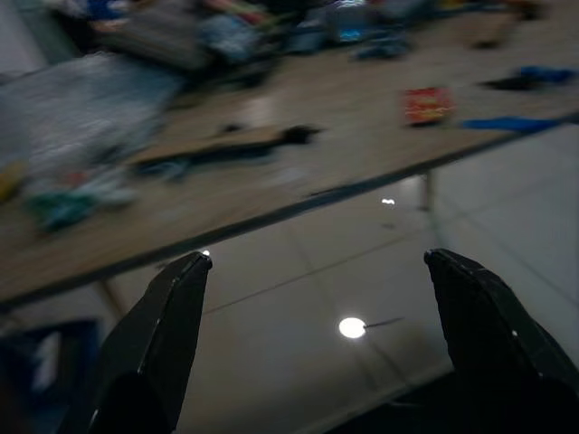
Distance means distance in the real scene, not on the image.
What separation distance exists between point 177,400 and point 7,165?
1.462 ft

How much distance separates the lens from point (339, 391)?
865 millimetres

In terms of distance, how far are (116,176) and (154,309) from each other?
1.245 feet

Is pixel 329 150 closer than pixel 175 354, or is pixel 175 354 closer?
pixel 175 354

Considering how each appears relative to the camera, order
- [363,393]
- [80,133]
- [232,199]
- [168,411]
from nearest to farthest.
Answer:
[168,411] → [232,199] → [80,133] → [363,393]

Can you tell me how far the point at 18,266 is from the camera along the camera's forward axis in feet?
1.072

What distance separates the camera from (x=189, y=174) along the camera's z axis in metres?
0.390

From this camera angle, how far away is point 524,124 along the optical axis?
1.163ft

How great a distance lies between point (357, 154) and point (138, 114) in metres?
0.312

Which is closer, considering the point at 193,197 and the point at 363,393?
the point at 193,197

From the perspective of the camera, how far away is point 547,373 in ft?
0.210

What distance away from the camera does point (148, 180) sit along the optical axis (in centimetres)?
39.5

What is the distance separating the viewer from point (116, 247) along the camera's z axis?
1.066 ft

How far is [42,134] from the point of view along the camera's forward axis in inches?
17.59

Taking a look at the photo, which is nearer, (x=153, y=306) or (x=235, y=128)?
(x=153, y=306)

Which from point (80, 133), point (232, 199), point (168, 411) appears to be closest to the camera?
point (168, 411)

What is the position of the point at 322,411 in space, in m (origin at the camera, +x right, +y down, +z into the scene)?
(0.065, 0.451, 0.843)

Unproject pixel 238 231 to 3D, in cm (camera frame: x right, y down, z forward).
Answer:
(-4.8, 1.4, 32.2)

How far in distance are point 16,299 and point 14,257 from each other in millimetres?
53

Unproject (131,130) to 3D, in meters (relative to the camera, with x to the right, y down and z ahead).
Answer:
(-0.210, -0.110, 0.478)

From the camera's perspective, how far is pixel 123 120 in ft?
1.590

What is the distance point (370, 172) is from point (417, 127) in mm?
90

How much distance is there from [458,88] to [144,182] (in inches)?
14.83
